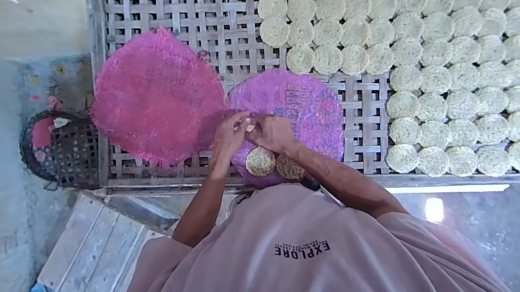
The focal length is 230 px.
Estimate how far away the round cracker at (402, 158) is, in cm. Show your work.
Opposite edges: (385, 159), (419, 159)
Physical size ≈ 9.1 cm
Size in the image = 419 − 385 = 34 px
Depth = focal length × physical size / size in the image = 230 × 9.1 / 34 = 61.6 cm
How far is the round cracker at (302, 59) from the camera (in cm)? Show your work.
Opposite edges: (300, 45), (300, 74)
Physical size ≈ 8.2 cm
Size in the image = 74 − 45 = 29 px
Depth = focal length × physical size / size in the image = 230 × 8.2 / 29 = 65.0 cm
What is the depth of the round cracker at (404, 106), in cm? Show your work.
Opposite edges: (385, 105), (419, 105)
Physical size ≈ 9.2 cm
Size in the image = 419 − 385 = 34 px
Depth = focal length × physical size / size in the image = 230 × 9.2 / 34 = 62.2 cm
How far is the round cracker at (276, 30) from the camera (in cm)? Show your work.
Opposite edges: (274, 17), (274, 47)
Physical size ≈ 8.7 cm
Size in the image = 47 − 17 = 30 px
Depth = focal length × physical size / size in the image = 230 × 8.7 / 30 = 66.7 cm
